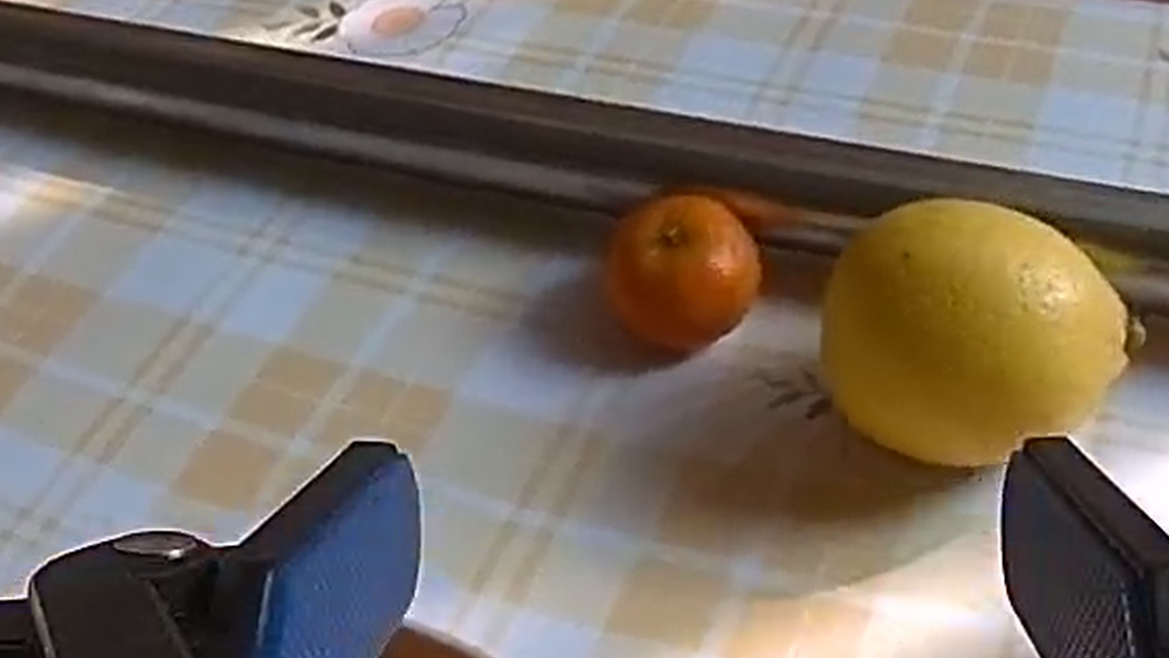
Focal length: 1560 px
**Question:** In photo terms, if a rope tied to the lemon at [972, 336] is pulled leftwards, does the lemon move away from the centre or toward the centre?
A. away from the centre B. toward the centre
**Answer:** B

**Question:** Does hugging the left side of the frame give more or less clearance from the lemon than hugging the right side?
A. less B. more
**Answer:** B

